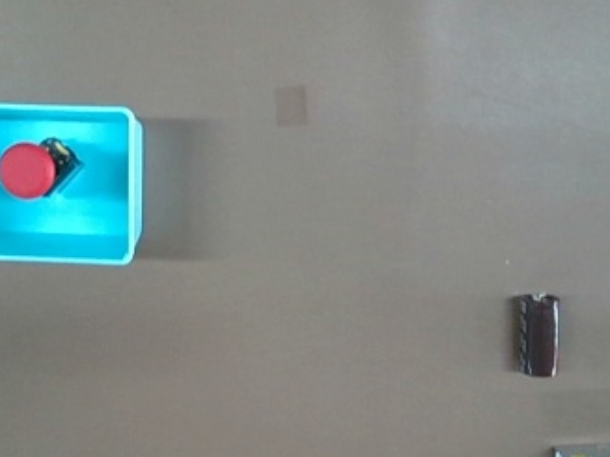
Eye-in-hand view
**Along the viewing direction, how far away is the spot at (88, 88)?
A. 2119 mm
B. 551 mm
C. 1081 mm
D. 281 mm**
B. 551 mm

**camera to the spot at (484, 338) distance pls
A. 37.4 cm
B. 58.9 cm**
B. 58.9 cm

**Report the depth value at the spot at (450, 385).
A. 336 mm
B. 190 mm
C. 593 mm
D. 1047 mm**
C. 593 mm

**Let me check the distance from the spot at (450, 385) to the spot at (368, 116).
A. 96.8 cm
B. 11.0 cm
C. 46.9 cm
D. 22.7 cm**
D. 22.7 cm

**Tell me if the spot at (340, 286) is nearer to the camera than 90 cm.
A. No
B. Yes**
B. Yes

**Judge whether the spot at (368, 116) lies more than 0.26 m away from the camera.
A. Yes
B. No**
A. Yes

